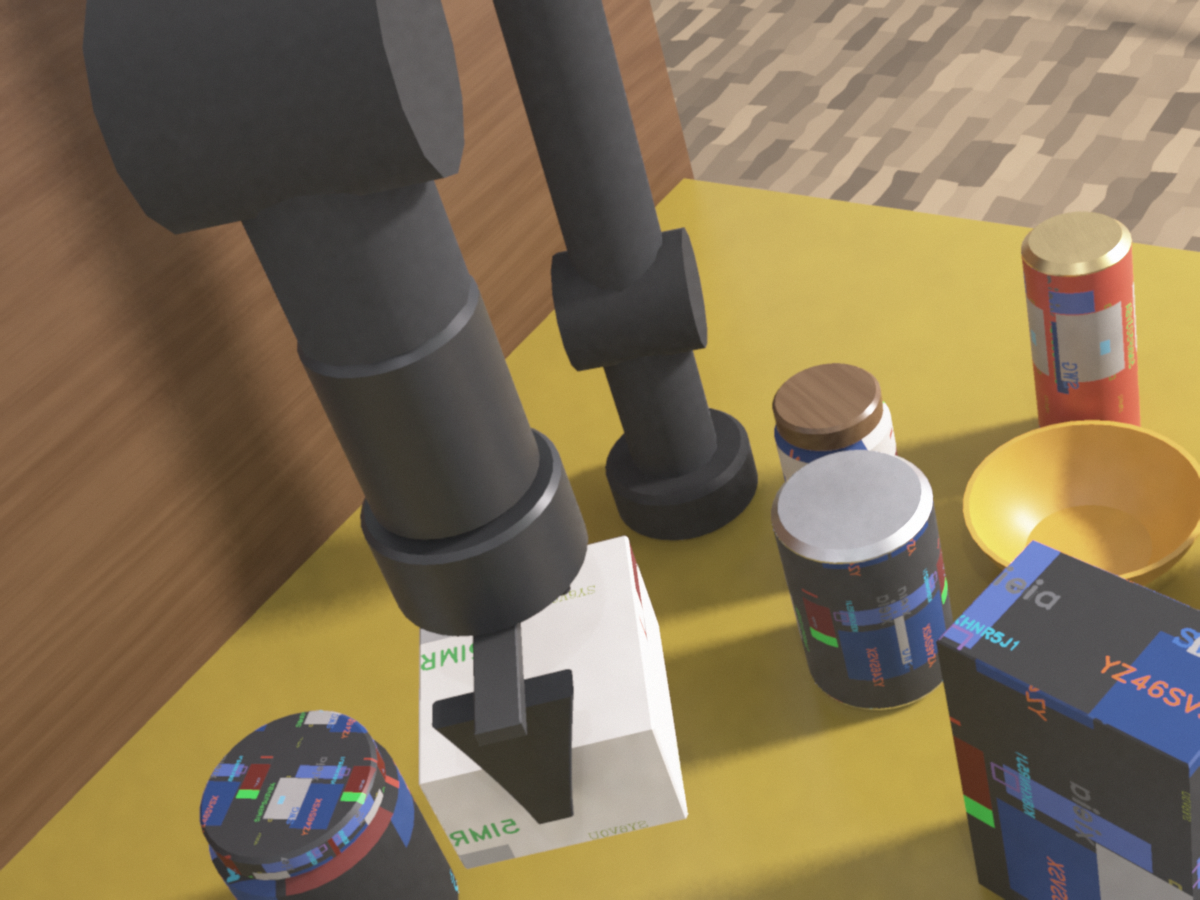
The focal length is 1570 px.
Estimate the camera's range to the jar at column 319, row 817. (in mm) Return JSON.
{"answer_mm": 656}
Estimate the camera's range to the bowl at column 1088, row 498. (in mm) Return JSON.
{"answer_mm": 826}
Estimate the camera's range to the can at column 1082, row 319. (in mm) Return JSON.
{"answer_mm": 786}
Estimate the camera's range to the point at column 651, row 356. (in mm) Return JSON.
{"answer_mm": 826}
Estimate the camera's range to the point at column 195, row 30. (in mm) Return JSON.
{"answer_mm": 349}
